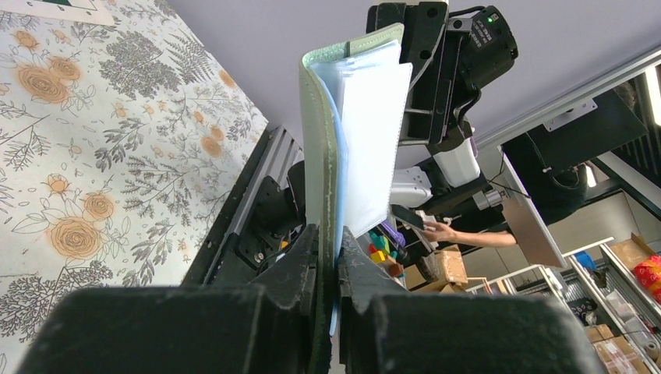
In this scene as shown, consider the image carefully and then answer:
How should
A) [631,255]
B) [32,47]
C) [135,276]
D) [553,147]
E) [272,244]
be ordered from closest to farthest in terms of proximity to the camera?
[135,276] < [32,47] < [272,244] < [553,147] < [631,255]

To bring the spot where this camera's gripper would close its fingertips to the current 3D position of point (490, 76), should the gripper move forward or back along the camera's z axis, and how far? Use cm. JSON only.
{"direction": "forward", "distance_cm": 17.9}

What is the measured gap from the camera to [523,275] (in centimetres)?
394.6

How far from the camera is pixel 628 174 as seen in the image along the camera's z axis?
4.029 m

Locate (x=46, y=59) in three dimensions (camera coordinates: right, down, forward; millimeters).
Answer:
(-308, -141, 357)

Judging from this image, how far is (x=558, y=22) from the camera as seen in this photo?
632 millimetres

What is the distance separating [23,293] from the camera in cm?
24.9

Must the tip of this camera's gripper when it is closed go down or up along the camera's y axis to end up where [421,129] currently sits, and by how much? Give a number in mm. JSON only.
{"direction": "up", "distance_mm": 66}

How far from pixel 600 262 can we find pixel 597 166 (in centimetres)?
139.9

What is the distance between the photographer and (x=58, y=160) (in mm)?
317

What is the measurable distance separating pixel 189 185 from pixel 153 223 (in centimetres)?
8.7

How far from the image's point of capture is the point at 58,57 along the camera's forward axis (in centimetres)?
37.1

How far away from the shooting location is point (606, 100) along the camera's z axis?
794 mm

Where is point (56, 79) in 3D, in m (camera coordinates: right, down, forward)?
(-0.296, -0.119, 0.356)

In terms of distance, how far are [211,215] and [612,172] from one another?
5.206m

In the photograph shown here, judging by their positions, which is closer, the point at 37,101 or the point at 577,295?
the point at 37,101

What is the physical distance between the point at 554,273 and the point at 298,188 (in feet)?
14.005

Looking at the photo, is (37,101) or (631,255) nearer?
(37,101)

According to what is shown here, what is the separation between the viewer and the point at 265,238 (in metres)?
0.515

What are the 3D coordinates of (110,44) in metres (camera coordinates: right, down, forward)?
(-0.299, -0.198, 0.447)

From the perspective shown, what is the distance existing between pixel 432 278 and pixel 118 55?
189.2cm

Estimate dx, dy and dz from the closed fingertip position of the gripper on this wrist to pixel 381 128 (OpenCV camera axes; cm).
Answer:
(2.8, -5.1, 2.4)

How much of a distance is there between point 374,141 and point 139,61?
0.462 m

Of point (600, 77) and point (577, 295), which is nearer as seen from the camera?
point (600, 77)

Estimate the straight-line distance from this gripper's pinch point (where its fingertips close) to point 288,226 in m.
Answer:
0.377

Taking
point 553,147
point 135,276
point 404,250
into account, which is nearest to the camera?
point 135,276

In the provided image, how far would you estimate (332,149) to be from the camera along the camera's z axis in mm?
111
